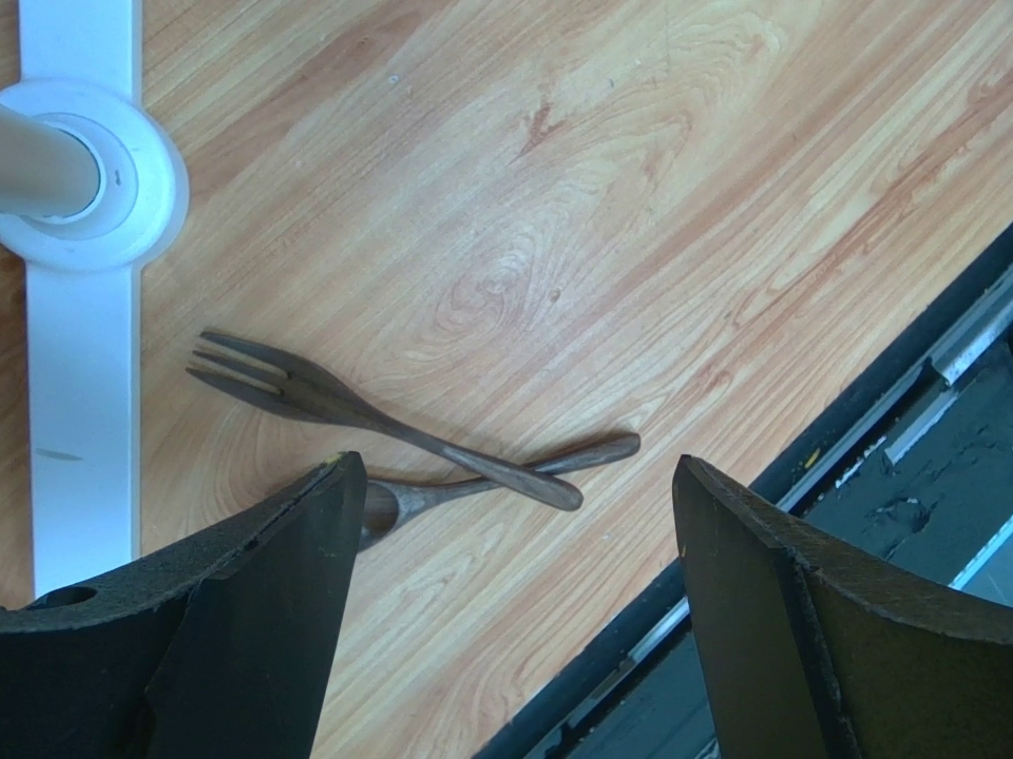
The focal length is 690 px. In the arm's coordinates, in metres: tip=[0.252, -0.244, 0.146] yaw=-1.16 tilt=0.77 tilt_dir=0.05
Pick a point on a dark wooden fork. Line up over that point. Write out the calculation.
Dark wooden fork: at (360, 416)
Where the gripper would land: (408, 379)
Gap right in the picture ≈ -0.021 m
Gap up in the picture ≈ -0.013 m
Picture right, in the arm's axes = (cos(yaw), sin(yaw)) = (cos(-1.16), sin(-1.16)) = (0.399, -0.917)
Picture up, in the arm's axes = (-sin(yaw), cos(yaw)) = (0.917, 0.399)
Move = gap right × picture right + gap up × picture up = -0.021 × (0.399, -0.917) + (-0.013) × (0.917, 0.399) = (-0.020, 0.014) m
New position = tip + move = (0.252, -0.244) + (-0.020, 0.014) = (0.232, -0.230) m
Distance to move = √((-0.020)² + 0.014²) = 0.024 m
Lined up before moving (within 0.02 m)? 0.024 ≥ 0.02, so no
